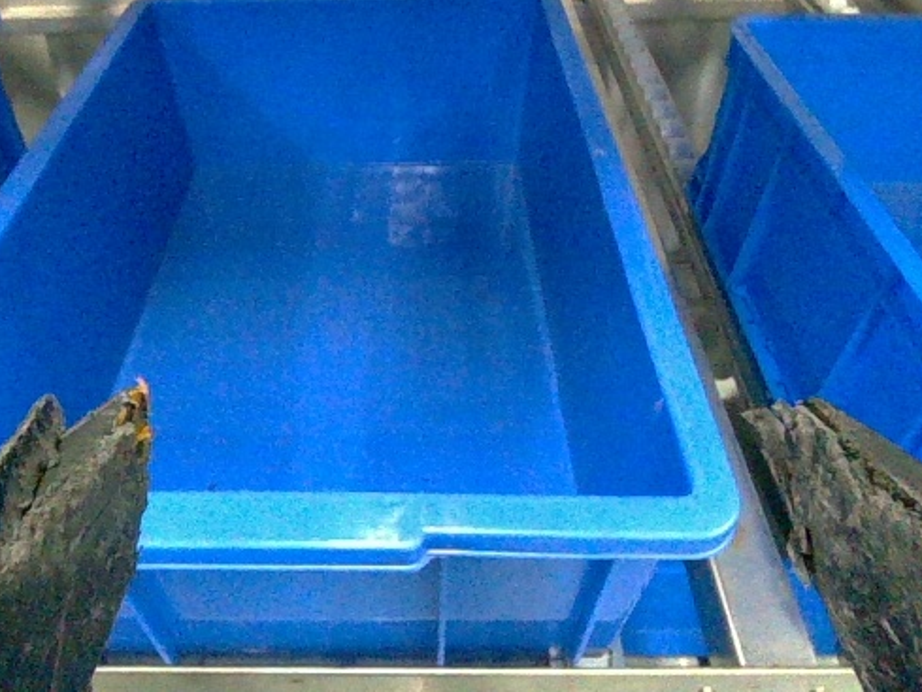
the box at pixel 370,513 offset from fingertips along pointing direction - 11.0 cm
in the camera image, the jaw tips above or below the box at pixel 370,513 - above
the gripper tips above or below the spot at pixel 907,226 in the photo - below
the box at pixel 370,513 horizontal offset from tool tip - left by 2.2 cm
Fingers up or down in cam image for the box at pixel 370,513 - down
